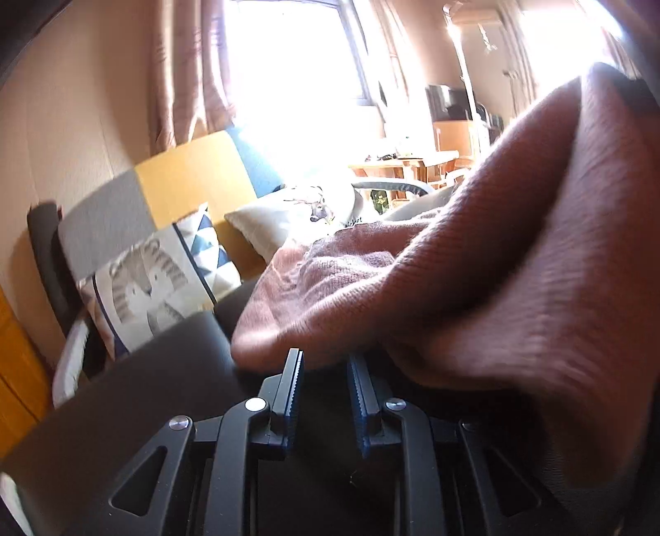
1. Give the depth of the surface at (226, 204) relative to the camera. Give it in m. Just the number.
0.826
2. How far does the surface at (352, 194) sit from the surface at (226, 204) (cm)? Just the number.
47.9
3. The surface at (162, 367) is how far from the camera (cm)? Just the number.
26.5
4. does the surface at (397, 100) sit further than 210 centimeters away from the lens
No.
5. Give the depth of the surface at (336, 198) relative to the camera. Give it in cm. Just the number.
89.9
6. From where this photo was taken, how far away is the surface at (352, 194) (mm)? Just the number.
947
